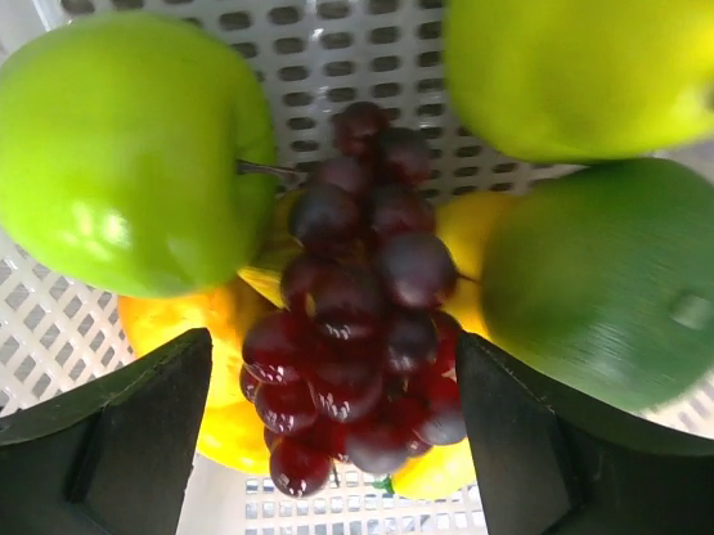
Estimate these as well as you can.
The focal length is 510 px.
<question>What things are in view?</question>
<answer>Green apples, a dark green fruit, dark red grapes and orange-yellow fruits in a white perforated basket, plus two dark gripper fingers.</answer>
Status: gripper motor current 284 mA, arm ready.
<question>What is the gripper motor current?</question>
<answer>The gripper motor current is 284 mA.</answer>
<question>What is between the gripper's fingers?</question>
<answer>a bunch of dark red grapes</answer>
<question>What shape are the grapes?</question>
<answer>small and round</answer>
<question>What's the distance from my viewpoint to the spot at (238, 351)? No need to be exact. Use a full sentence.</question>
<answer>The distance from the camera to the spot at (238, 351) is 0.19 m.</answer>
